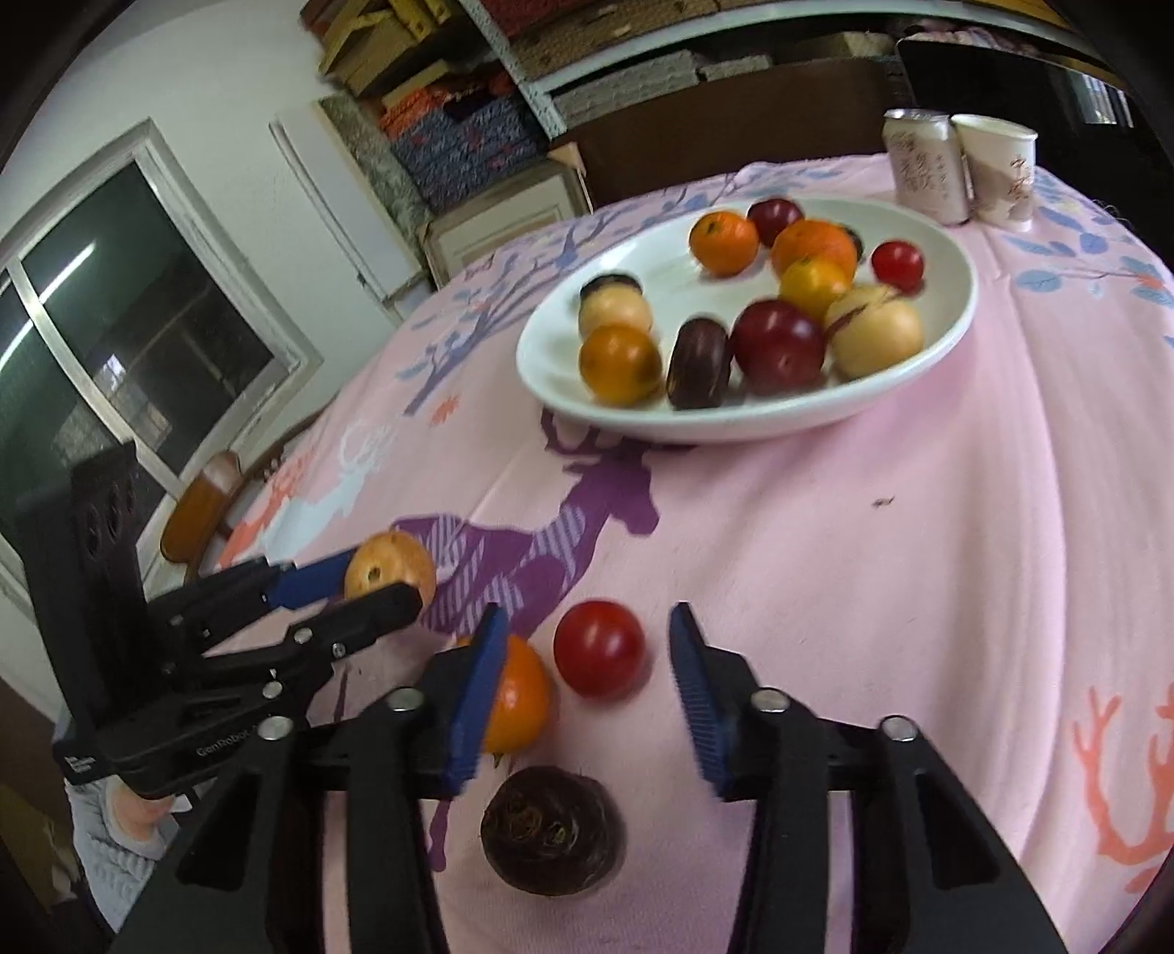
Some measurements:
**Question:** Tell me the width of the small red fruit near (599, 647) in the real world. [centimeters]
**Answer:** I'd put it at 3 cm.

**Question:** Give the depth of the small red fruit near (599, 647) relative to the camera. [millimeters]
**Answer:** That's 121 mm.

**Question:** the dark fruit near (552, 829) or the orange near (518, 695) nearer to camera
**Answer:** It's the dark fruit.

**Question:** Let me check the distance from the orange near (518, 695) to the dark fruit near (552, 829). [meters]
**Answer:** It's about 0.04 m.

